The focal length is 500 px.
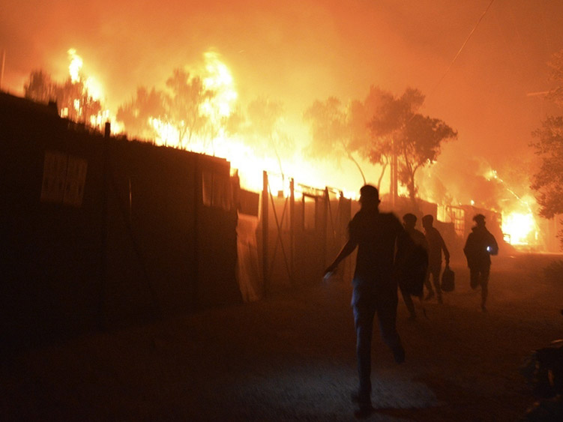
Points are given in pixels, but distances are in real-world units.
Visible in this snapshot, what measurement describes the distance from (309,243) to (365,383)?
8.70 m

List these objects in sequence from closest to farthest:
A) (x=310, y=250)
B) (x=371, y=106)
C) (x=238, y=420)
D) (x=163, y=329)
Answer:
(x=238, y=420), (x=163, y=329), (x=310, y=250), (x=371, y=106)

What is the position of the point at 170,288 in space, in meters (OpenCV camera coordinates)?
(-1.66, 1.16, 7.38)

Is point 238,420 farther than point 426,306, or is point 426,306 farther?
point 426,306

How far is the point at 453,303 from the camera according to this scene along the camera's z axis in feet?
38.4

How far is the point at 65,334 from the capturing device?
18.3ft

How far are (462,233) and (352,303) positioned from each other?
3445cm

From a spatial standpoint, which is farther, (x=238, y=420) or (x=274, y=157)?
(x=274, y=157)

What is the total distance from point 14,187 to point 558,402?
16.9 feet

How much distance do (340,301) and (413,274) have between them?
6065 millimetres

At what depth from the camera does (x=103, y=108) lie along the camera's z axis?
45310mm

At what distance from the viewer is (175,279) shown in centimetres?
752

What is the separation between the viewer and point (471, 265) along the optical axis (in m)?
10.2

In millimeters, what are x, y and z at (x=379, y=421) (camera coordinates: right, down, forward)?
(796, 1715, 4119)

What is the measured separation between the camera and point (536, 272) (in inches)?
933

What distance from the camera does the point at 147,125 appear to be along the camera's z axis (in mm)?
47993

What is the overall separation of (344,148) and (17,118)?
45850 millimetres

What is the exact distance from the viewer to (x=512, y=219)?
81197 millimetres

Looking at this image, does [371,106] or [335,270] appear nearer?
[335,270]

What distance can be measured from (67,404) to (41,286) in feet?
5.27

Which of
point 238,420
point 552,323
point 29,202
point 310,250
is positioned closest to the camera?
point 238,420

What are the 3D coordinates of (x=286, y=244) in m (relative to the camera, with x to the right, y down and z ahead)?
(0.12, 0.79, 11.80)

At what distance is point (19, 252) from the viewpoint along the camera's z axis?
196 inches
